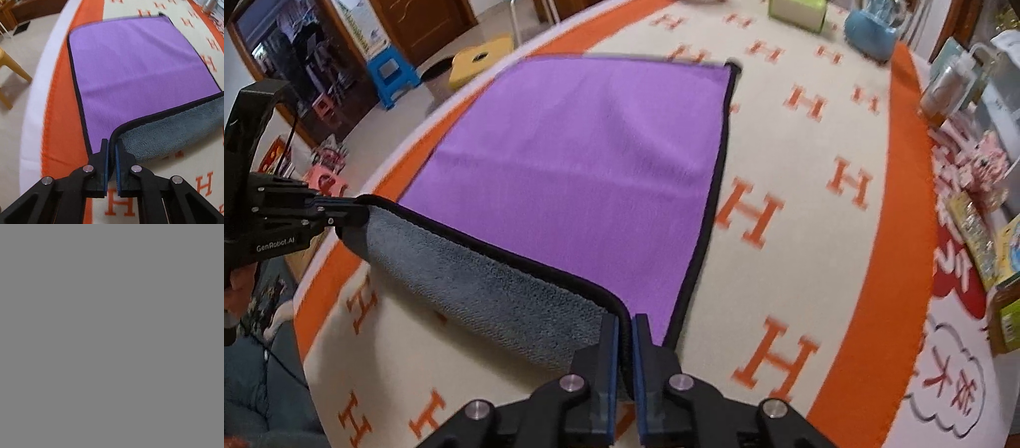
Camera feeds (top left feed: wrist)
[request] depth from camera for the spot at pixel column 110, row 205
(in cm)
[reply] Around 15.3 centimetres.
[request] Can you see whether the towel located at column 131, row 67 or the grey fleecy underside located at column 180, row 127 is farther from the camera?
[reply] The towel.
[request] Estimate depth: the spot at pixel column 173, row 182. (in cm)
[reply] Around 6.4 centimetres.
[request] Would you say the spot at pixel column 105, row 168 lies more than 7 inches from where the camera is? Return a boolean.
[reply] False
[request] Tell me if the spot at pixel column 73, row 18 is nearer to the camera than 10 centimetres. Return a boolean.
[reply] False
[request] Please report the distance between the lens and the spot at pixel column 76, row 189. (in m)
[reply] Around 0.061 metres.
